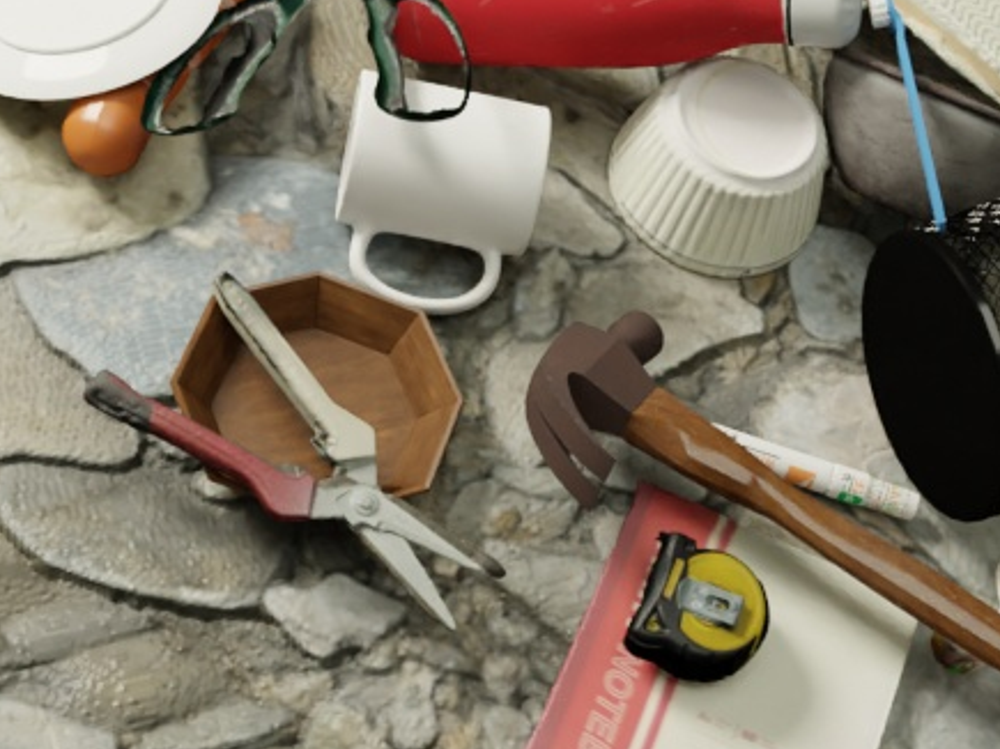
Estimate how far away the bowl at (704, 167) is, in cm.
108.9
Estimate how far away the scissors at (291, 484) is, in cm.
92.7
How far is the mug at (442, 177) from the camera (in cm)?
102.1
